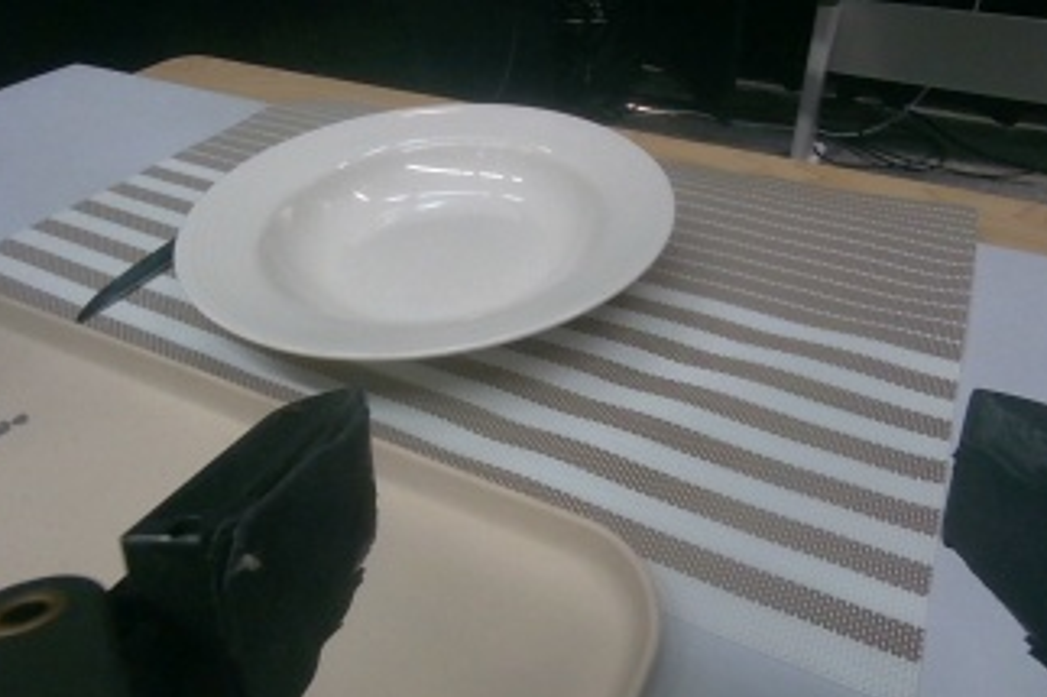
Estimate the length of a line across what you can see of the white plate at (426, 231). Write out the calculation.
Real span ~ 20.5 cm
Edge pixels: (175, 260), (671, 205)
Apparent span = sqrt((671 - 175)**2 + (260 - 205)**2) = 499 px
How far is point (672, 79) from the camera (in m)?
2.044
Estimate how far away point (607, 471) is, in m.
0.243
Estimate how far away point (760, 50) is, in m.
1.945
